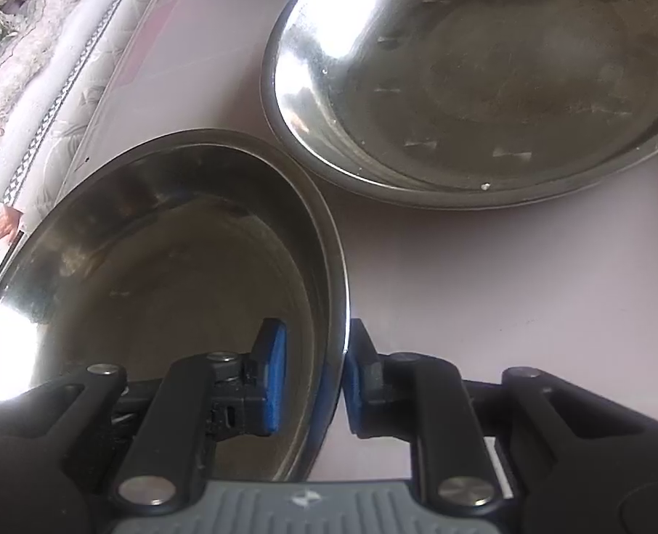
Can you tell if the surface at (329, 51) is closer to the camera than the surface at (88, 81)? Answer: Yep
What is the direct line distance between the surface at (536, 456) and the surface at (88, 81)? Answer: About 53.3 cm
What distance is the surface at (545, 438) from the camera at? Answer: About 6.9 cm
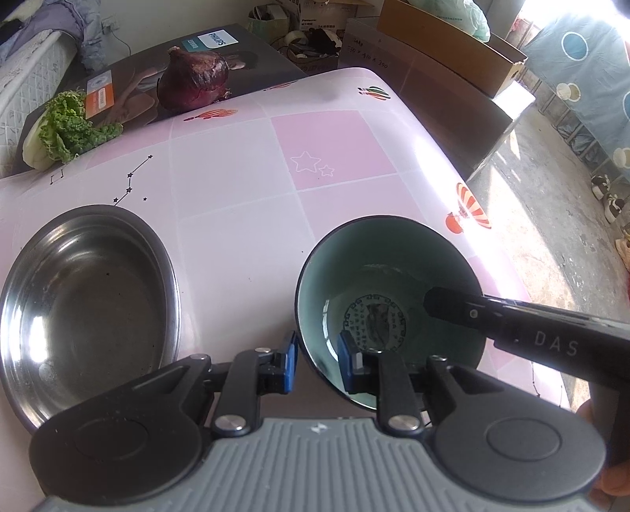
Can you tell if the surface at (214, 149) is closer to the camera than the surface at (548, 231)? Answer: Yep
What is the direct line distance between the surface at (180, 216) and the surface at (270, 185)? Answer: About 7.9 cm
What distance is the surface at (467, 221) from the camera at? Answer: About 25.1 cm
